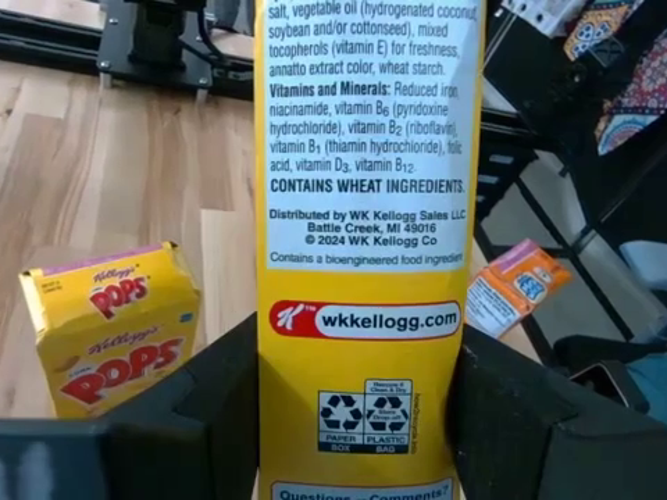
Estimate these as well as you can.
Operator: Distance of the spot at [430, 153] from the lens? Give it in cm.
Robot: 7.6 centimetres
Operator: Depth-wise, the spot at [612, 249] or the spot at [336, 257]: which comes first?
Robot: The spot at [336, 257]
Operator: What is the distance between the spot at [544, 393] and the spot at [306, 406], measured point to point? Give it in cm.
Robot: 4.0 centimetres
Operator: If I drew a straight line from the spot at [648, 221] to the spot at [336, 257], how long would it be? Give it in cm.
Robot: 255.0 centimetres
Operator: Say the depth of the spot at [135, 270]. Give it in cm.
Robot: 20.8 centimetres
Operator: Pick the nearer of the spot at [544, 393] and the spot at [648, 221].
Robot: The spot at [544, 393]
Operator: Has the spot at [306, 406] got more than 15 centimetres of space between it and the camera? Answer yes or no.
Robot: No
